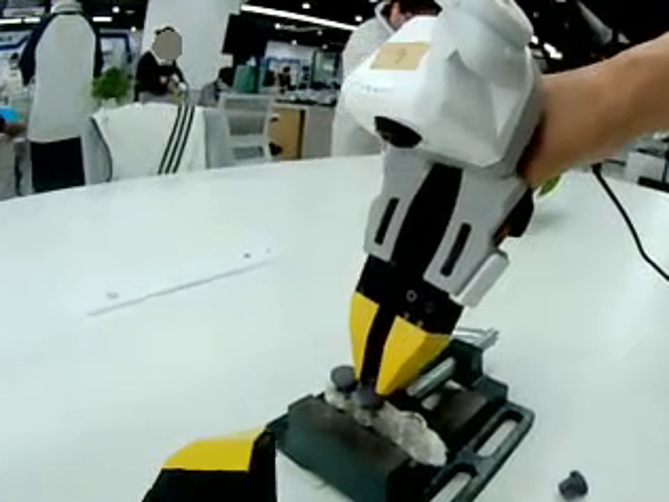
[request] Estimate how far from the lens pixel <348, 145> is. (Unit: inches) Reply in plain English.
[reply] It's roughly 70.7 inches from the lens.
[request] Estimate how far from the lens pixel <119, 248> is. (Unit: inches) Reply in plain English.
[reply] It's roughly 24.2 inches from the lens.
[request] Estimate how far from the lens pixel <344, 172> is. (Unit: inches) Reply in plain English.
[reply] It's roughly 49.1 inches from the lens.
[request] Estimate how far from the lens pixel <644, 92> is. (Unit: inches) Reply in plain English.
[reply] It's roughly 7.1 inches from the lens.
